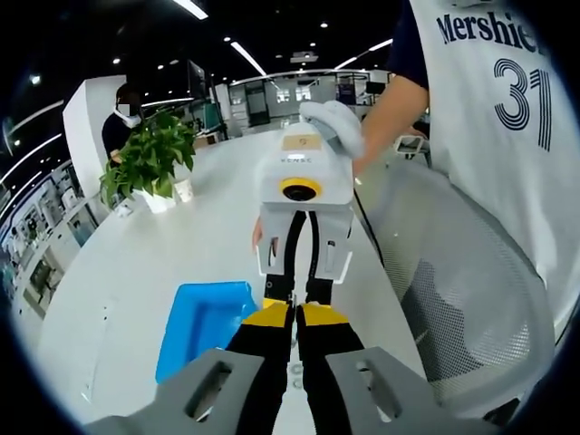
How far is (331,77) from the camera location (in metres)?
4.43

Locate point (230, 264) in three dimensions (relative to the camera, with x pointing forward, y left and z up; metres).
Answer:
(0.349, 0.121, -0.087)

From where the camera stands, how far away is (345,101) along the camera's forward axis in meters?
4.74

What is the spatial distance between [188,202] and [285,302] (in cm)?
59.6

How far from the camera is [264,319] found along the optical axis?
3.48 inches

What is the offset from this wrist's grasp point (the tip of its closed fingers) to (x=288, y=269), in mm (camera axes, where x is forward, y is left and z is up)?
(46, 8, 15)

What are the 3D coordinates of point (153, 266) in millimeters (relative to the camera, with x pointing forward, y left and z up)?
(358, 333, -114)

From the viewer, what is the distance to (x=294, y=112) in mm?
5202

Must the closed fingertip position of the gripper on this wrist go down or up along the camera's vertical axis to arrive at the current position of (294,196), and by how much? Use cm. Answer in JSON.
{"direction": "up", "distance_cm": 7.4}

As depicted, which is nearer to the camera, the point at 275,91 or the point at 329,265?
the point at 329,265

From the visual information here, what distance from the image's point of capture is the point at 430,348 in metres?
0.17

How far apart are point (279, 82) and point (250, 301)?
6070 millimetres

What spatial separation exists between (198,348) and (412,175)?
0.44m

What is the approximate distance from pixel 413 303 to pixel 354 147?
0.26 meters

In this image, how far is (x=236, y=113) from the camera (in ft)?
17.06

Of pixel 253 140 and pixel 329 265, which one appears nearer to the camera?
pixel 329 265

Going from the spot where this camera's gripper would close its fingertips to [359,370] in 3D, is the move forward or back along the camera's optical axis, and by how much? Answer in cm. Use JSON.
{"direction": "back", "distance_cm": 6.9}

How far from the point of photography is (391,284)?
0.27m

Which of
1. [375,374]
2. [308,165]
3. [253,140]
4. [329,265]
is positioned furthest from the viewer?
[253,140]

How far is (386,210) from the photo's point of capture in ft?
1.14

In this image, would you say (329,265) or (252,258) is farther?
(252,258)

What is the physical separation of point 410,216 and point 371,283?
13.6 centimetres

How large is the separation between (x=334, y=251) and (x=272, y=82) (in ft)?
20.06

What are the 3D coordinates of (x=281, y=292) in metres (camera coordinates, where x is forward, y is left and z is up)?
(0.154, 0.010, -0.062)

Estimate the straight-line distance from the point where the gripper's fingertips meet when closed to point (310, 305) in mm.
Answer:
8

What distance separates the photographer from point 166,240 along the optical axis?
437mm

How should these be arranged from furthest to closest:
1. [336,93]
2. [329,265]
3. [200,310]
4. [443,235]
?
[336,93] > [200,310] > [443,235] > [329,265]
